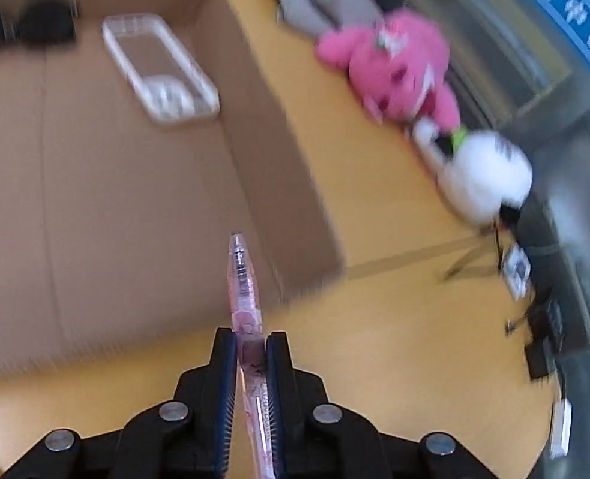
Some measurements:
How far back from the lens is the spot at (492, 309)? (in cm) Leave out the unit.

48.0

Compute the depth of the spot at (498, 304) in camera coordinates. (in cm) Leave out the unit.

49.6

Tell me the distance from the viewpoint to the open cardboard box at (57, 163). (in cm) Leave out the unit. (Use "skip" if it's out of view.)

22.6

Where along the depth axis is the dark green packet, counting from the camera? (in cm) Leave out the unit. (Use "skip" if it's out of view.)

skip

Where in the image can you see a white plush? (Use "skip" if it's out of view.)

(484, 178)

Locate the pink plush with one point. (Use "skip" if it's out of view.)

(394, 71)

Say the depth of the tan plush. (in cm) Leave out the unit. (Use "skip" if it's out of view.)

skip

